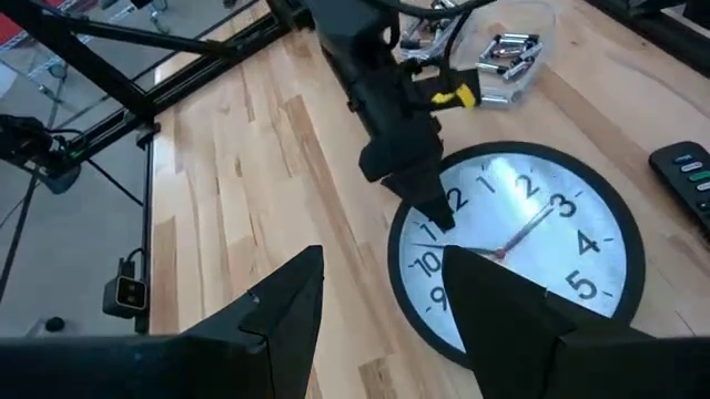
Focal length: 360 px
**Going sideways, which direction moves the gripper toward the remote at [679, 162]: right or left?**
right

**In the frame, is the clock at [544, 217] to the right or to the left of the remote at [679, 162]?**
left

